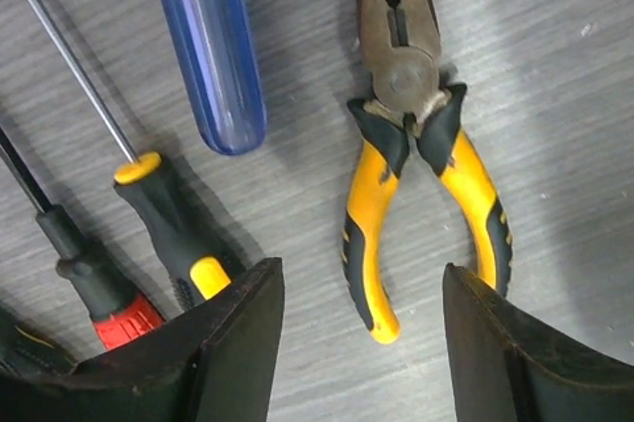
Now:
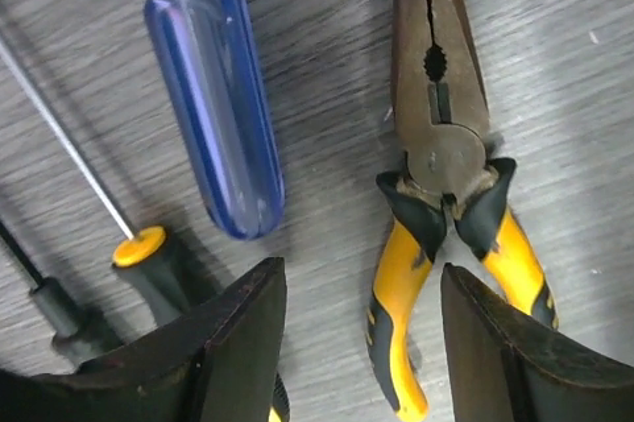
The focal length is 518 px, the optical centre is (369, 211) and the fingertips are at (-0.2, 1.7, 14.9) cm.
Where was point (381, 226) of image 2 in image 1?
[352, 152]
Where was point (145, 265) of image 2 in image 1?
[143, 182]
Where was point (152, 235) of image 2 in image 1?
[149, 159]
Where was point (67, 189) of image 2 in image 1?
[73, 118]
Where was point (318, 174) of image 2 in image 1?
[295, 102]
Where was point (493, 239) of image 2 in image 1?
[449, 154]
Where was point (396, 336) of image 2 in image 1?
[368, 252]
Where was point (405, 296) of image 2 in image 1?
[375, 210]
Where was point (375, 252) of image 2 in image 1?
[349, 176]
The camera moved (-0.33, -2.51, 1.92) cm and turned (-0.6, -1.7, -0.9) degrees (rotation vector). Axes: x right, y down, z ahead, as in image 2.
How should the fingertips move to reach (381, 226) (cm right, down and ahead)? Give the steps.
Match in image 1: (352, 152)
Lens distortion: small
Without the rotation = (352, 152) rotated by (0.6, 1.7, 0.9) degrees = (368, 146)
Disparity in y = 146 - 226 = -80 px
Pixels from centre = 146 - 211 = -65 px
Depth = (focal length * move down - pixels from centre * move ahead) / disparity = (518 * (-2.51) - (-65) * 1.92) / (-80) = (-1300.18 - (-124.8)) / (-80) = -1175.38 / (-80) = 14.7 cm
Right of the camera = (x - centre x) * depth / focal length = (381 - 369) * 14.7 / 518 = 0.3 cm
Down from the camera = (y - centre y) * depth / focal length = (226 - 211) * 14.7 / 518 = 0.4 cm
Offset = (right, down, depth) - fingertips = (0.3, 0.4, 14.7) - (-0.2, 1.7, 14.9) = (0.5, -1.3, -0.2) cm
Between the fingers? maybe
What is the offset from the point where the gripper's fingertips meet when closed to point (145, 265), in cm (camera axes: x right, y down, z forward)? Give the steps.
Match in image 1: (143, 182)
Lens distortion: small
Without the rotation = (143, 182) rotated by (0.6, 1.7, 0.9) degrees = (161, 174)
Disparity in y = 174 - 265 = -91 px
Pixels from centre = 174 - 211 = -37 px
Depth = (focal length * move down - pixels from centre * move ahead) / disparity = (518 * (-2.51) - (-37) * 1.92) / (-91) = (-1300.18 - (-71.04)) / (-91) = -1229.14 / (-91) = 13.5 cm
Right of the camera = (x - centre x) * depth / focal length = (145 - 369) * 13.5 / 518 = -5.8 cm
Down from the camera = (y - centre y) * depth / focal length = (265 - 211) * 13.5 / 518 = 1.4 cm
Offset = (right, down, depth) - fingertips = (-5.8, 1.4, 13.5) - (-0.2, 1.7, 14.9) = (-5.6, -0.3, -1.4) cm
Between the fingers? no
